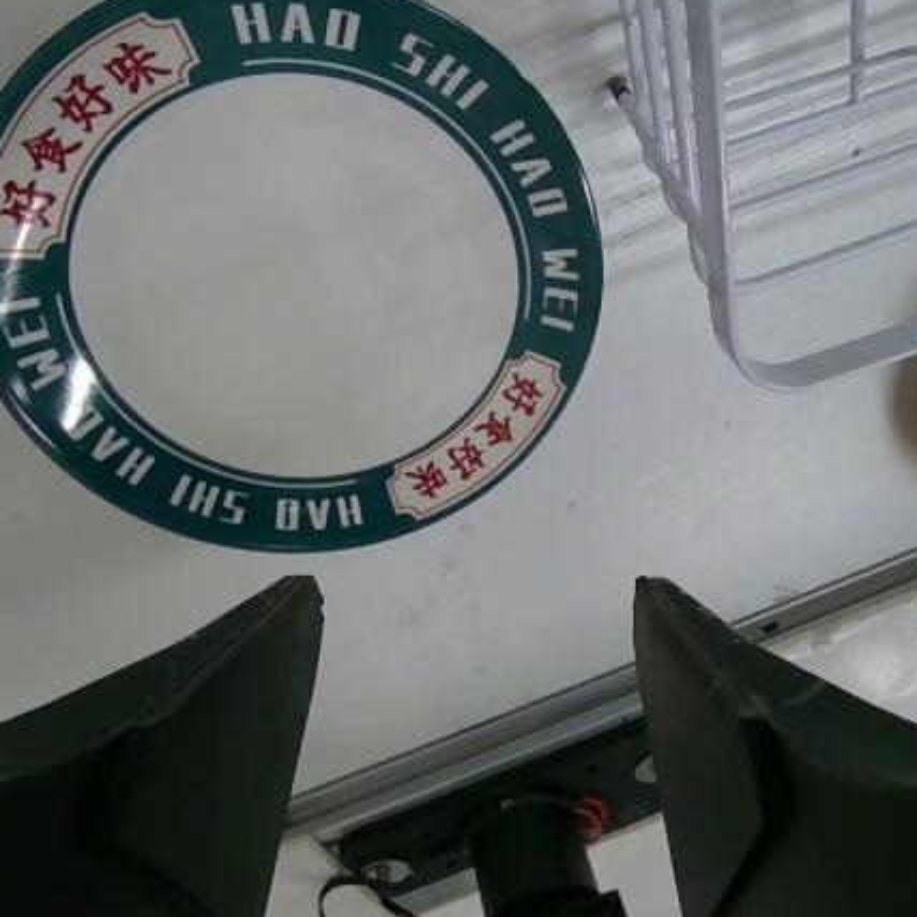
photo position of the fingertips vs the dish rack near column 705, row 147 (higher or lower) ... lower
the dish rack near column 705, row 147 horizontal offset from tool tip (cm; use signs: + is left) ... -4.1
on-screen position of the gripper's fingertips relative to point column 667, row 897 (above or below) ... above
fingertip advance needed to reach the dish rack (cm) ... 5.7
